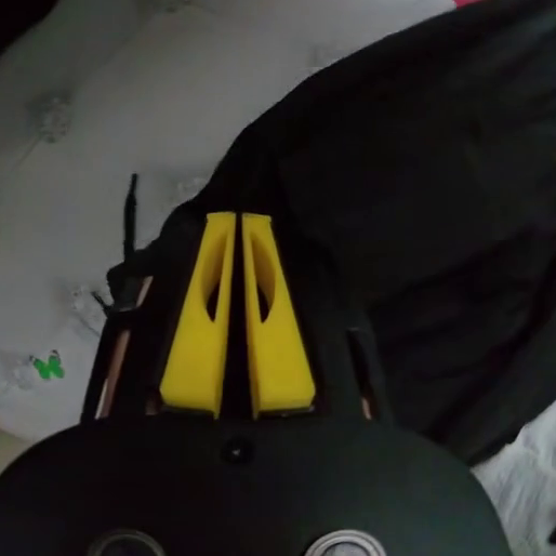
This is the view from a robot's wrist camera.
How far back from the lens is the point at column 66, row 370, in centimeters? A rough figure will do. ~27 cm.
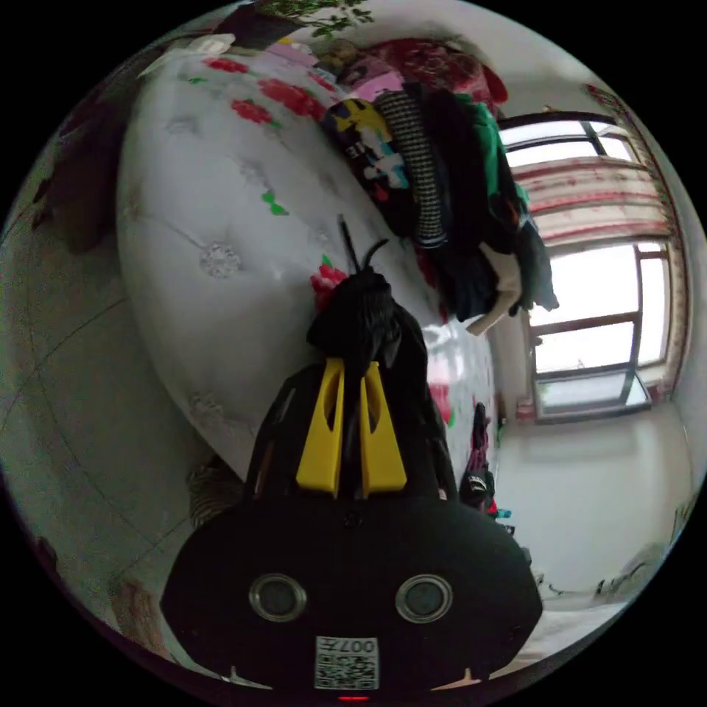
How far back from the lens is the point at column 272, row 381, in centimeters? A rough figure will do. ~20 cm.
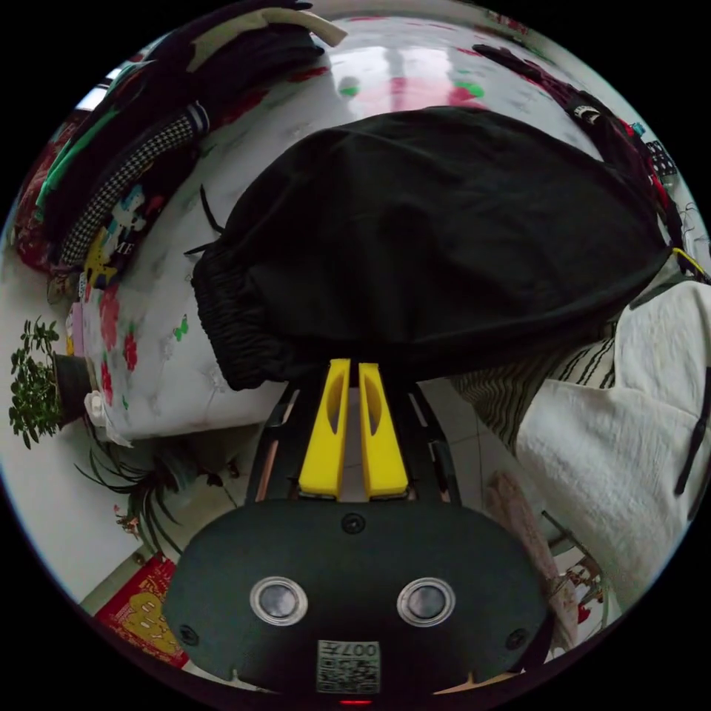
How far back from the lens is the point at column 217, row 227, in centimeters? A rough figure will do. ~23 cm.
